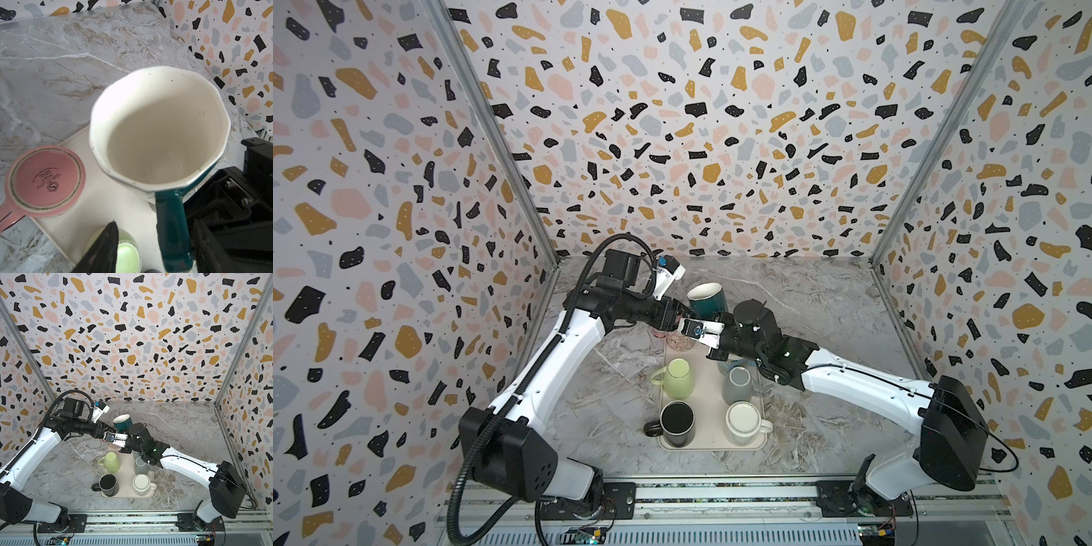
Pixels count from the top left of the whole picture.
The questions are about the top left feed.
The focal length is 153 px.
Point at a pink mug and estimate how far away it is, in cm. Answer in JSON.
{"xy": [45, 180], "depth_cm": 19.5}
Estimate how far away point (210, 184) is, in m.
0.137
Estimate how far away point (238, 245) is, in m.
0.098
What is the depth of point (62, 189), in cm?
19.8
